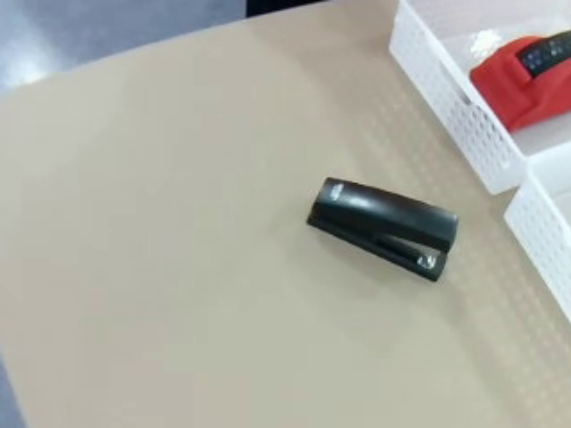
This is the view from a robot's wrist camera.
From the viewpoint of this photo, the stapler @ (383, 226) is 499 mm away.
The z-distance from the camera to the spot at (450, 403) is 474 mm.
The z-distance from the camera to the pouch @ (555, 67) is 551 mm.
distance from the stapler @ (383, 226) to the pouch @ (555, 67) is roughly 230 mm
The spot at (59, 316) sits 468 mm from the camera.
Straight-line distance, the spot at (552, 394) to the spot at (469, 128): 247 mm.
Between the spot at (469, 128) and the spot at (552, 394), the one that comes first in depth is the spot at (552, 394).
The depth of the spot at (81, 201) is 520 mm.
